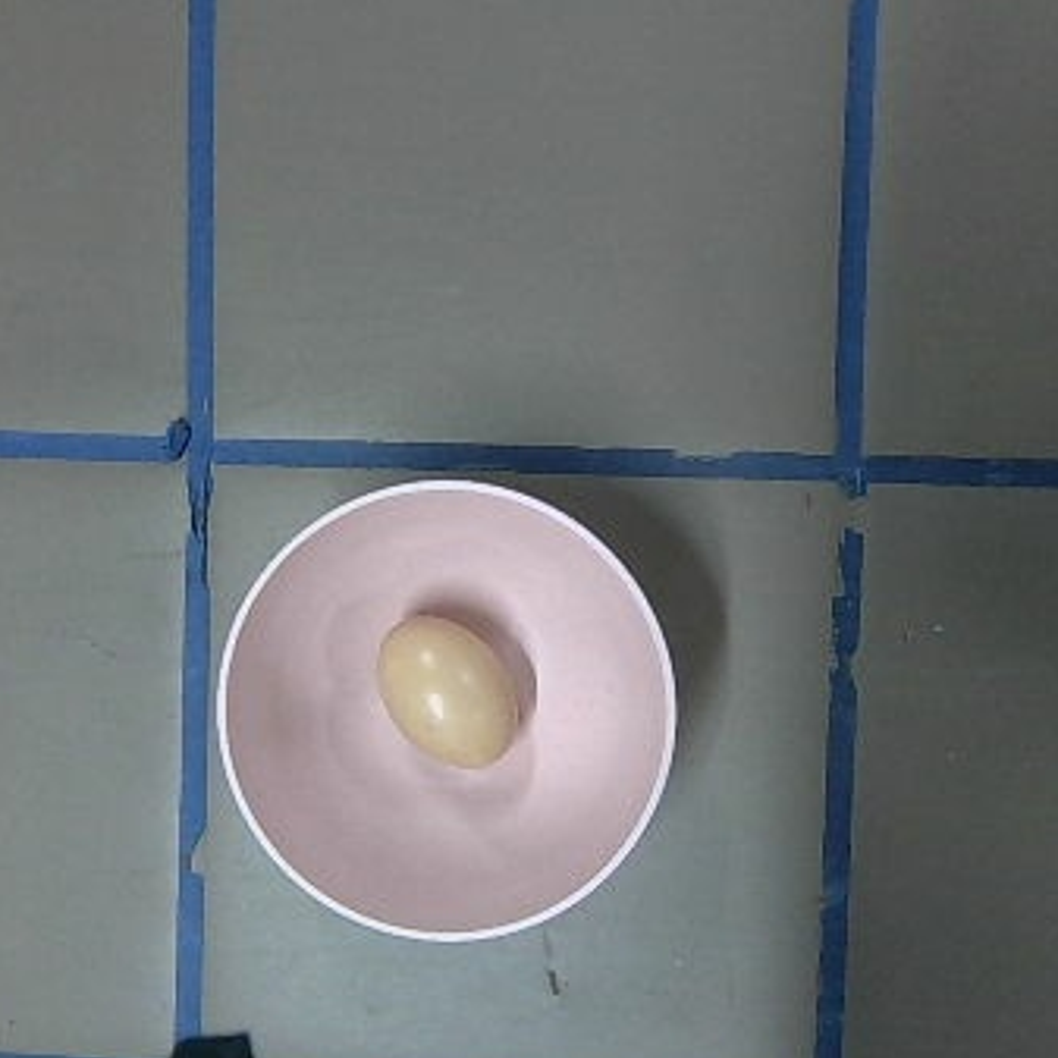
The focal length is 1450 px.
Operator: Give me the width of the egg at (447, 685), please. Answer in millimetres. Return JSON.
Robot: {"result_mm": 57}
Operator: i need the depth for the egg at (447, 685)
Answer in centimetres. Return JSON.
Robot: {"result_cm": 50.0}
